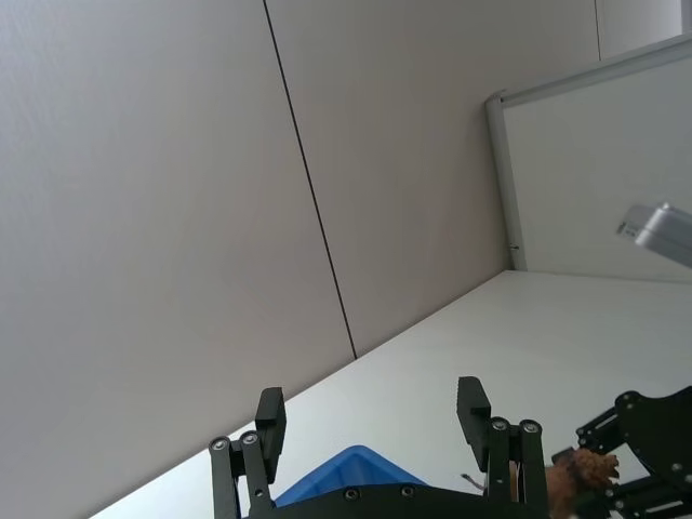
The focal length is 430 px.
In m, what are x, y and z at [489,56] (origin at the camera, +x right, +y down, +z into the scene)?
(0.264, -0.366, 0.789)

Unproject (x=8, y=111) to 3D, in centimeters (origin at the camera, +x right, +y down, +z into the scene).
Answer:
(-32.2, -13.4, 40.1)

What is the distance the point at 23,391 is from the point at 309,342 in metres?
0.333

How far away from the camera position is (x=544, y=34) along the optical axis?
34.76 inches

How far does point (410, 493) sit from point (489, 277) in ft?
2.522

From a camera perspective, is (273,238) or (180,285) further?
(273,238)

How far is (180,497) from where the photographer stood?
0.454m

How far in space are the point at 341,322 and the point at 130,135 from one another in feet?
1.233

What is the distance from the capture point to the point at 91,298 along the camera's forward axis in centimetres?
45.1

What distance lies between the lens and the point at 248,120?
540 mm

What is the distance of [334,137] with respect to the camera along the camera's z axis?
0.616 m

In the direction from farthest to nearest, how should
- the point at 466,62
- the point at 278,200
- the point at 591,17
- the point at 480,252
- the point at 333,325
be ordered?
1. the point at 591,17
2. the point at 480,252
3. the point at 466,62
4. the point at 333,325
5. the point at 278,200

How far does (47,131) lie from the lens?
41.9 cm

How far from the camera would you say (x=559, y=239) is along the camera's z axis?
0.758 meters

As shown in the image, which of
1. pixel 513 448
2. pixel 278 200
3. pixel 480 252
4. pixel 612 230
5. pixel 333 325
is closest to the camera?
pixel 513 448

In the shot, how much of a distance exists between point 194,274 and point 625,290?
0.637 meters

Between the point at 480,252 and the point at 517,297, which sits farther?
the point at 480,252

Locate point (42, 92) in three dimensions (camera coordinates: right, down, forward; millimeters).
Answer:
(-300, -158, 414)

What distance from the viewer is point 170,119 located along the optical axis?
0.486 m

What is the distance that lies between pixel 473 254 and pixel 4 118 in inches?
27.87

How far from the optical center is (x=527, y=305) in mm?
696

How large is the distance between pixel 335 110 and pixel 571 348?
455 mm

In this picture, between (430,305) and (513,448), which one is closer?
(513,448)
